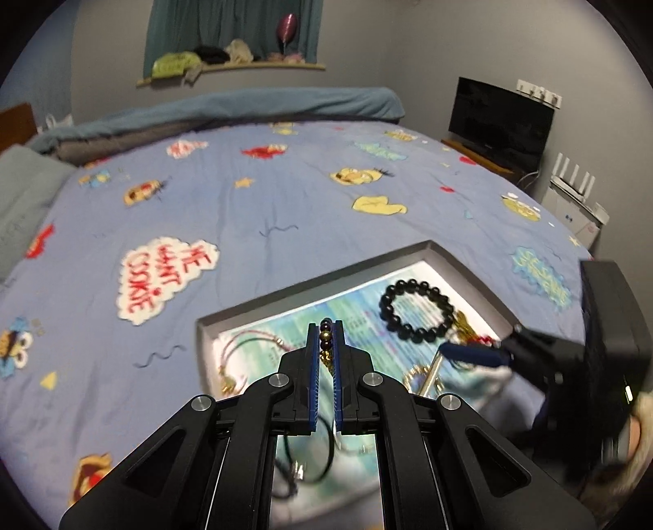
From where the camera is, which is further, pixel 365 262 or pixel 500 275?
pixel 500 275

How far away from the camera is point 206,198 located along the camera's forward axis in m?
0.421

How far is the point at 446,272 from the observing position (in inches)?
11.68

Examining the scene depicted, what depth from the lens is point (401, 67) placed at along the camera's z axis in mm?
1693

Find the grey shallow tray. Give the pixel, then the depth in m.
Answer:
[408,255], 0.304 m

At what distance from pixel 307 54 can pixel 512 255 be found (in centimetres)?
230.3

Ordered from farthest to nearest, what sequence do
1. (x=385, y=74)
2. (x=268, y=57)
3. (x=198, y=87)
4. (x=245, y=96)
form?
(x=385, y=74) > (x=268, y=57) > (x=198, y=87) > (x=245, y=96)

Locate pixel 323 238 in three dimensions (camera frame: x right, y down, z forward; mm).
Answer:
(-5, -44, 352)

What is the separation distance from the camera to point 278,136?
0.751 m

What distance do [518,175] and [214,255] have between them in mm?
1577

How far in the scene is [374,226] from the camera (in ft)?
1.248

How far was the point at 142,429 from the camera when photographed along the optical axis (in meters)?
0.142

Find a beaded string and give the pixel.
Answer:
(325,341)

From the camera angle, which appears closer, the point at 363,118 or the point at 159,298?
the point at 159,298

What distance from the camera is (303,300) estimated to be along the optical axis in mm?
258

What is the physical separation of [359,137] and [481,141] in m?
1.033

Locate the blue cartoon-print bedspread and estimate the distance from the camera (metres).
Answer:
(245, 204), 0.411 metres

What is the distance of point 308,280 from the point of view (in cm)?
24.8

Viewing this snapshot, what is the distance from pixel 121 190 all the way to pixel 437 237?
0.696 m

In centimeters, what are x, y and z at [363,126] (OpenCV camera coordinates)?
(15.3, -60.2, 93.3)
